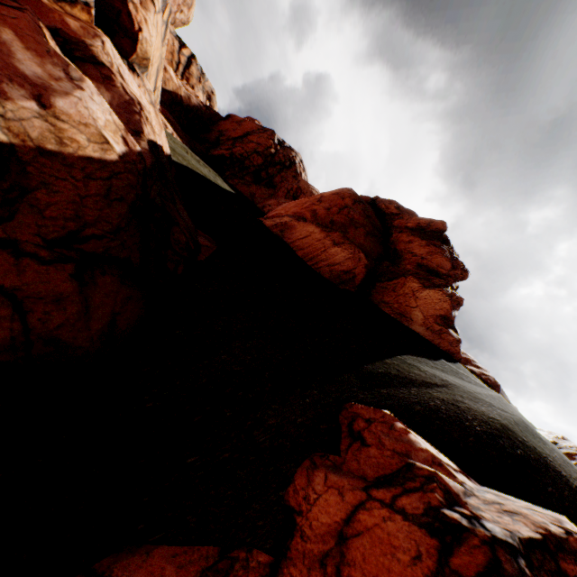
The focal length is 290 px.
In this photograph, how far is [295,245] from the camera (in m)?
16.1

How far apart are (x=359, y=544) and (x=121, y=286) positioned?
6.62 metres

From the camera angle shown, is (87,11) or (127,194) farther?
(87,11)

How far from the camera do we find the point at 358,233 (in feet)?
56.3

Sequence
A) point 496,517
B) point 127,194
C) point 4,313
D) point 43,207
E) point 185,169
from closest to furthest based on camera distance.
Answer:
point 496,517
point 4,313
point 43,207
point 127,194
point 185,169

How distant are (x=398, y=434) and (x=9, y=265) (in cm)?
722

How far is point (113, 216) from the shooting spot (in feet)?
21.4

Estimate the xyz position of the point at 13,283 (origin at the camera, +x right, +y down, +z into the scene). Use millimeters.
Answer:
(-4483, -81, 4711)

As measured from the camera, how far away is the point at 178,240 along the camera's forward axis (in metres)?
9.06

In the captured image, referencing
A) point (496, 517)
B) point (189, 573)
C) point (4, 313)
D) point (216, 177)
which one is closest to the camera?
point (189, 573)

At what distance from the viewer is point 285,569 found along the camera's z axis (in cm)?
369

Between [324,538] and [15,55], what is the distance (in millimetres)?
9818

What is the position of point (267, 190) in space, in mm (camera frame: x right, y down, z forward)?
(-2368, -10935, 32250)

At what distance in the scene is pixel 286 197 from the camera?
32.3m

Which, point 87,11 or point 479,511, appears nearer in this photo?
point 479,511

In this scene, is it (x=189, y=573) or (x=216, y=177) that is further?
(x=216, y=177)

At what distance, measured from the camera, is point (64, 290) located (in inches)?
208

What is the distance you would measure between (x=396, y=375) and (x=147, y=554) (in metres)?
6.42

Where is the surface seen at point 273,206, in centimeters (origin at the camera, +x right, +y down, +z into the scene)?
(-147, -816, 2853)

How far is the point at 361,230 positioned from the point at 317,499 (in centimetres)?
1507

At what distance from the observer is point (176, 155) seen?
1816 centimetres

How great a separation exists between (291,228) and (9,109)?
1264 centimetres

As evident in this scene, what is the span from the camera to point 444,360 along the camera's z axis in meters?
11.4
